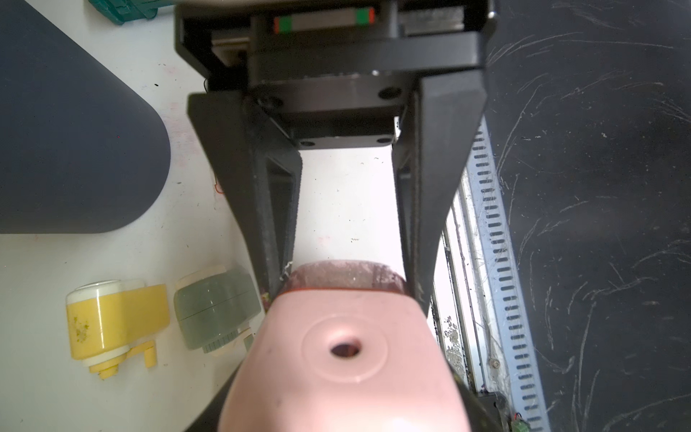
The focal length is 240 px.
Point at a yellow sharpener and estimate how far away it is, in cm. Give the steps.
Location: (116, 311)
Opposite edges: (113, 280), (123, 360)
Size in the image = √((123 - 113)² + (360 - 280)²) = 81 px
Real size ≈ 7.7 cm
Depth = focal length · real size / size in the image = 240 · 7.7 / 81 = 22.8 cm
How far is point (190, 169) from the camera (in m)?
0.330
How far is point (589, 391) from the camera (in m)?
0.291
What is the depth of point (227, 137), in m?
0.080
